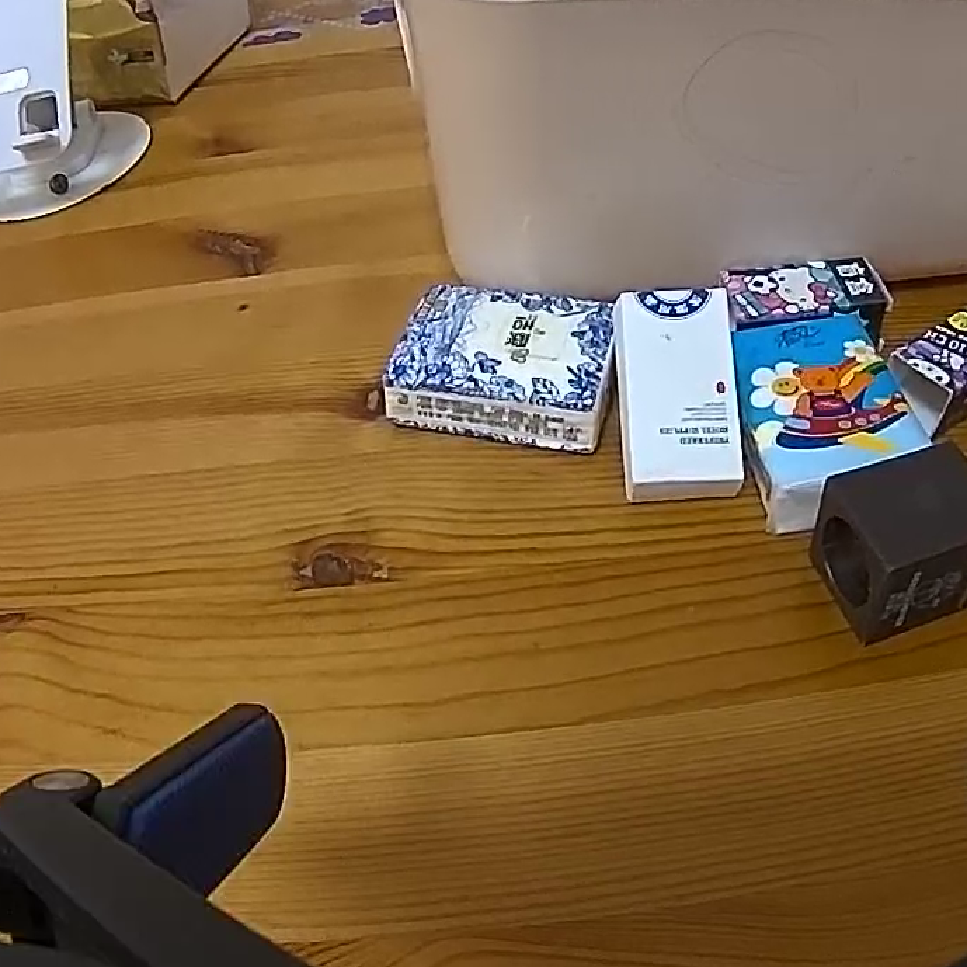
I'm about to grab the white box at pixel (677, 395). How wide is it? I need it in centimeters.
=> Approximately 3.1 centimeters.
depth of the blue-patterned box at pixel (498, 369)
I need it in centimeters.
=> The depth is 29.2 centimeters.
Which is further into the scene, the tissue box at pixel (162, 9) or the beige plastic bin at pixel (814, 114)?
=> The tissue box is deeper.
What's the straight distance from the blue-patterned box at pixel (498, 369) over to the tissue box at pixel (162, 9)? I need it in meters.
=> Estimated: 0.300 meters.
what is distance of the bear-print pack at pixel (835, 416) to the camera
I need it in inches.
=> Its depth is about 11.1 inches.
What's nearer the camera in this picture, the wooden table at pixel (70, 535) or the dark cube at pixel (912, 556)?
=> The dark cube is the nearer one.
